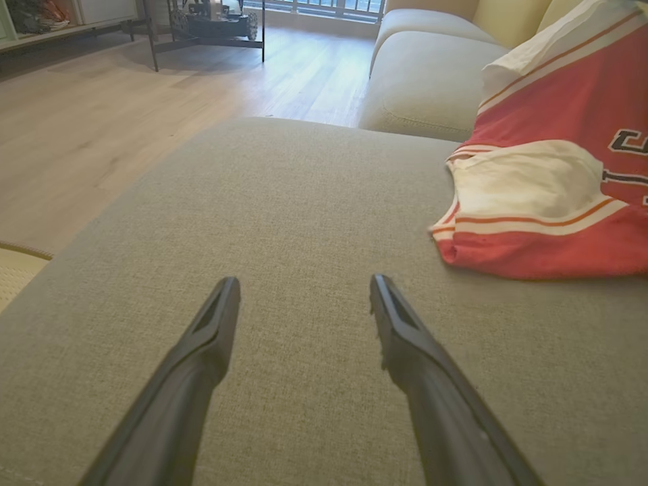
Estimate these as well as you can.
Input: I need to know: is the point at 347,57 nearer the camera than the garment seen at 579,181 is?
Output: No.
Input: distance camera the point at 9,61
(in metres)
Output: 1.76 m.
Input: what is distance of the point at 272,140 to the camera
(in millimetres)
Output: 407 mm.
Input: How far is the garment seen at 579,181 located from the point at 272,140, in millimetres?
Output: 312 mm.
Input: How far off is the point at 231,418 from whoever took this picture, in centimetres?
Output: 16 cm.
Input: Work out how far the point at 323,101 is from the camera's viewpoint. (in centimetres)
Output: 171 cm.
